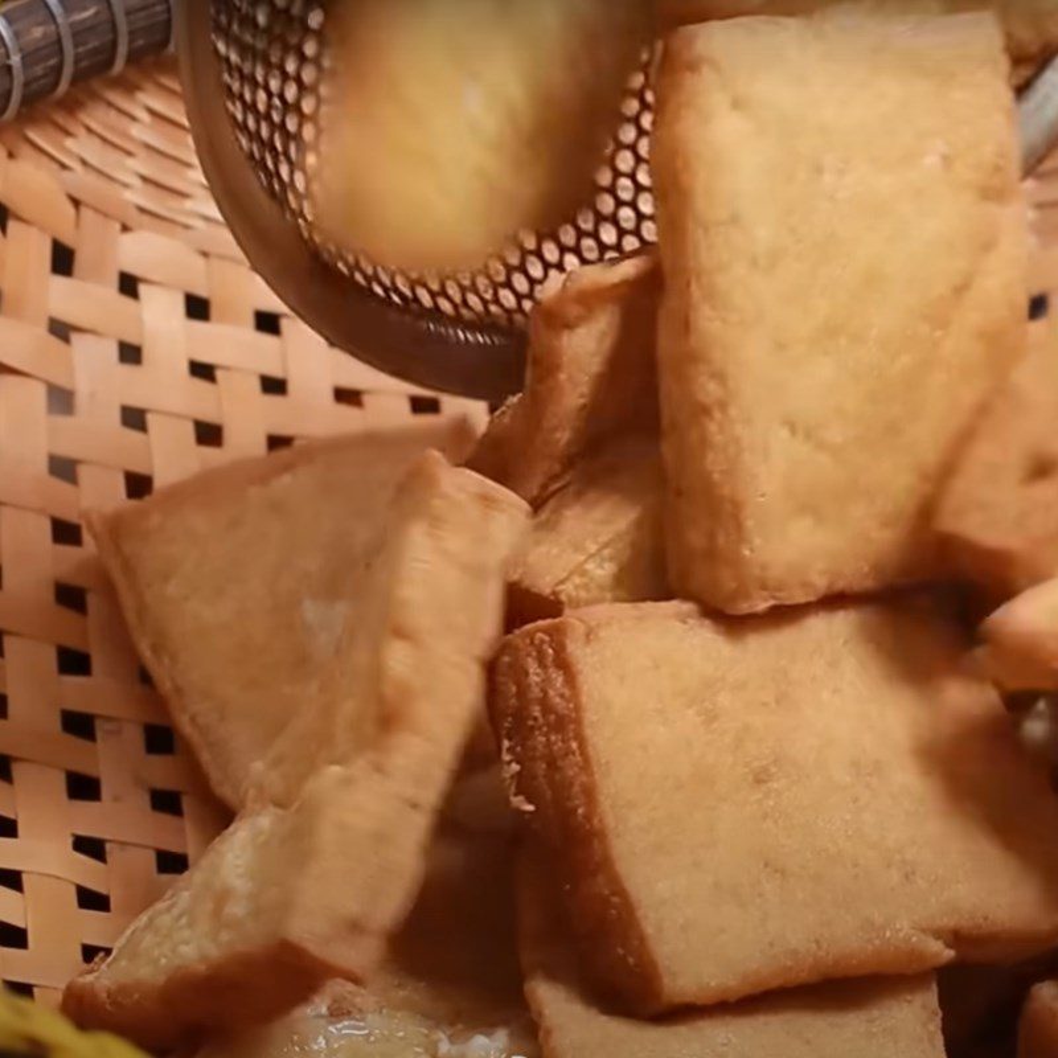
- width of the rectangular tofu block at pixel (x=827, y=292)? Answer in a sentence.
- The real-world width of the rectangular tofu block at pixel (x=827, y=292) is close to 0.043 m.
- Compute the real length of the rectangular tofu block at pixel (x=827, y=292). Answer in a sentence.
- The longest side of the rectangular tofu block at pixel (x=827, y=292) is approximately 0.070 m.
